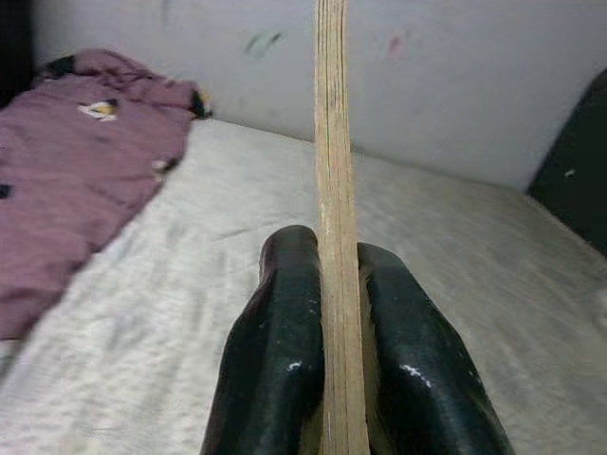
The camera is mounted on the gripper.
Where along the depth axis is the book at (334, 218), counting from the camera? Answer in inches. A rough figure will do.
approximately 3 inches
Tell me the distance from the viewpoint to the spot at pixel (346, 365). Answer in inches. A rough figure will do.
approximately 3 inches
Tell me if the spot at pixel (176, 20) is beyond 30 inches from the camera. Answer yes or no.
yes
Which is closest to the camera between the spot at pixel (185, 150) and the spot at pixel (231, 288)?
the spot at pixel (231, 288)
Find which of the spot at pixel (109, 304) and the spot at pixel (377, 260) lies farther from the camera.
the spot at pixel (109, 304)
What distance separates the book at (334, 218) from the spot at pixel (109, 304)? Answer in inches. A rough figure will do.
approximately 22 inches
